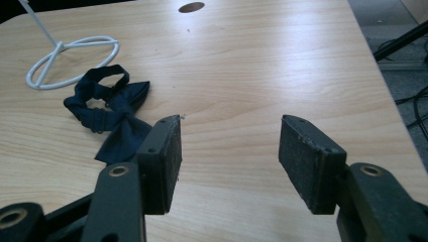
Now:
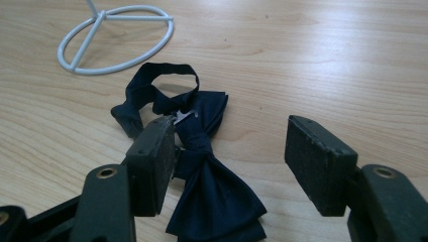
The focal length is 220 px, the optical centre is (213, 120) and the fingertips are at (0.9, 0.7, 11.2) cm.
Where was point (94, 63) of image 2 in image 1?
[56, 80]
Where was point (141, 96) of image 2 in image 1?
[87, 90]
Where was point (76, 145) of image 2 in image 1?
[39, 133]
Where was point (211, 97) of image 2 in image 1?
[139, 85]
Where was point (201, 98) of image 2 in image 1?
[130, 86]
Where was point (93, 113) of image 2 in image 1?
[54, 112]
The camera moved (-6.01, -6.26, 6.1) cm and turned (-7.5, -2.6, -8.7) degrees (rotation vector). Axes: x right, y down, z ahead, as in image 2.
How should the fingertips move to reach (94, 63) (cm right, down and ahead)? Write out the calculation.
Same point in image 1: (56, 80)
Lens distortion: small
Corrected for the turn = (56, 80) rotated by (7.5, 2.6, 8.7) degrees = (75, 28)
Shift in y = 28 - 63 = -35 px
Pixels from centre = 28 - 120 = -92 px
Depth = (focal length × move down - pixels from centre × move ahead) / shift = (220 × (-6.26) - (-92) × 6.1) / (-35) = (-1377.2 - (-561.2)) / (-35) = -816 / (-35) = 23.3 cm
Right of the camera ≈ -12.7 cm
Down from the camera ≈ -6.2 cm
Offset = (right, down, depth) - fingertips = (-12.7, -6.2, 23.3) - (0.9, 0.7, 11.2) = (-13.6, -6.9, 12.1) cm
Between the fingers? no
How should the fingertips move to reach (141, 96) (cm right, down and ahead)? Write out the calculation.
Same point in image 1: (87, 90)
Lens distortion: small
Corrected for the turn = (87, 90) rotated by (7.5, 2.6, 8.7) degrees = (104, 43)
Shift in y = 43 - 96 = -53 px
Pixels from centre = 43 - 120 = -77 px
Depth = (focal length × move down - pixels from centre × move ahead) / shift = (220 × (-6.26) - (-77) × 6.1) / (-53) = (-1377.2 - (-469.7)) / (-53) = -907.5 / (-53) = 17.1 cm
Right of the camera = (x - centre x) × depth / focal length = (141 - 213) × 17.1 / 220 = -5.6 cm
Down from the camera = (y - centre y) × depth / focal length = (96 - 120) × 17.1 / 220 = -1.9 cm
Offset = (right, down, depth) - fingertips = (-5.6, -1.9, 17.1) - (0.9, 0.7, 11.2) = (-6.5, -2.6, 5.9) cm
Between the fingers? no
